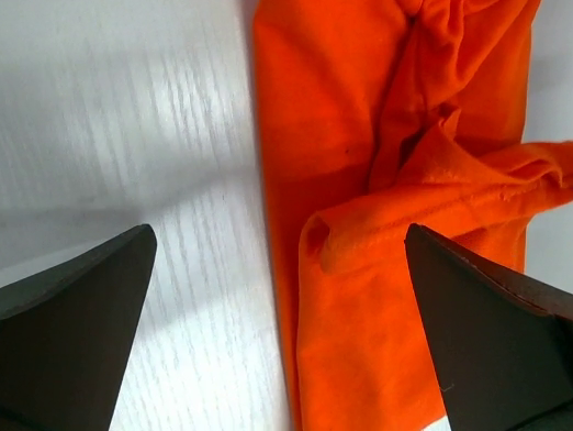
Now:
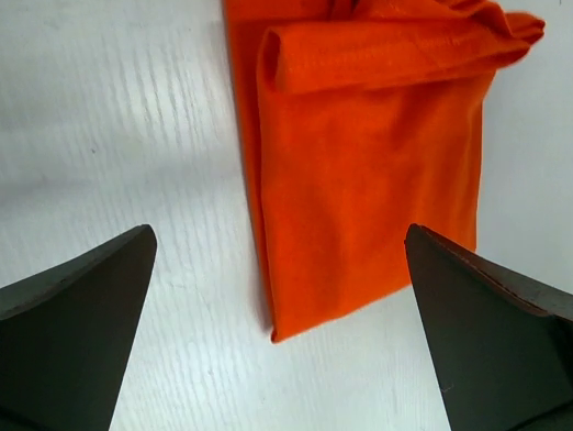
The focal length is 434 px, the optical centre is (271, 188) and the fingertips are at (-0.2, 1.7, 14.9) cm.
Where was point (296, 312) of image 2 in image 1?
out of view
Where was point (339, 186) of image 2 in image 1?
[379, 341]
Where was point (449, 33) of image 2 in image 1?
[500, 189]
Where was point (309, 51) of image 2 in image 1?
[358, 233]
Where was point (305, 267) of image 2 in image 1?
[340, 420]
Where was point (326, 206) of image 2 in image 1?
[365, 363]
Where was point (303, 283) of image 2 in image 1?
out of view
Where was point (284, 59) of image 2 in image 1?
[333, 246]
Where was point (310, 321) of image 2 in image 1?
out of view
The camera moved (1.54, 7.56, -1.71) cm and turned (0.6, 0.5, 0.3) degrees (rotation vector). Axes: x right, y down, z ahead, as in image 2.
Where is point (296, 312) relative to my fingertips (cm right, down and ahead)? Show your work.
Same point in image 1: out of view, so can't triangulate
Depth ≈ 24.1 cm
Right of the camera = (x − centre x) × depth / focal length = (296 − 271) × 24.1 / 434 = 1.4 cm
Down from the camera = (y − centre y) × depth / focal length = (312 − 188) × 24.1 / 434 = 6.9 cm
From the fingertips = (right, down, depth) − fingertips = (1.4, 6.9, 24.1) − (-0.2, 1.7, 14.9) = (1.6, 5.2, 9.2) cm
Between the fingers? no
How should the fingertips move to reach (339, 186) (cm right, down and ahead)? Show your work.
Same point in image 1: (379, 341)
Lens distortion: small
With the camera's turn undone = (379, 341) rotated by (-0.6, -0.5, -0.3) degrees = (376, 345)
Parallax in y = 345 − 186 = 159 px
Pixels from centre = 345 − 188 = 157 px
Depth = (focal length × move down − pixels from centre × move ahead) / parallax = (434 × 7.56 − 157 × (-1.71)) / 159 = (3281.04 − (-268.47)) / 159 = 3549.51 / 159 = 22.3 cm
Right of the camera = (x − centre x) × depth / focal length = (339 − 271) × 22.3 / 434 = 3.5 cm
Down from the camera = (y − centre y) × depth / focal length = (186 − 188) × 22.3 / 434 = -0.1 cm
From the fingertips = (right, down, depth) − fingertips = (3.5, -0.1, 22.3) − (-0.2, 1.7, 14.9) = (3.7, -1.8, 7.4) cm
Between the fingers? no
